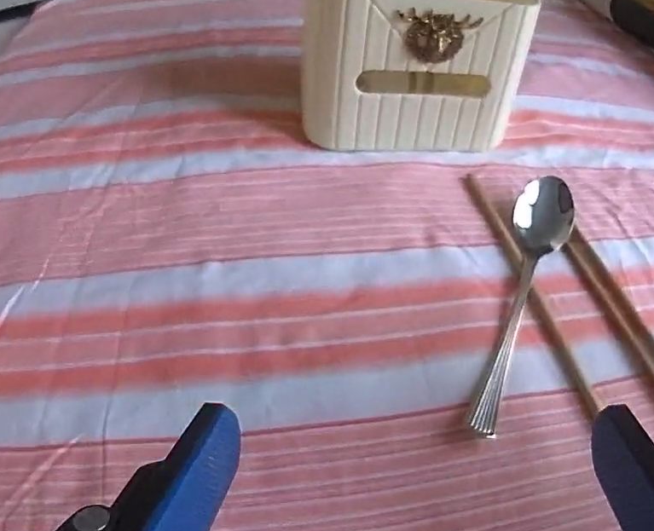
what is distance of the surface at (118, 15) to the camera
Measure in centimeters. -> Approx. 58 centimeters.
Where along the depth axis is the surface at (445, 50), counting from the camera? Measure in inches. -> Approx. 13 inches.
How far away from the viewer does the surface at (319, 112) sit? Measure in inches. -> Approx. 14 inches.
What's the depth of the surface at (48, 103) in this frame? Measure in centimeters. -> Approx. 42 centimeters.
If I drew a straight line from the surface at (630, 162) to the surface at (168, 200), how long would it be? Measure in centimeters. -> Approx. 38 centimeters.
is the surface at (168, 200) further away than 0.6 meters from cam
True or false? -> False.
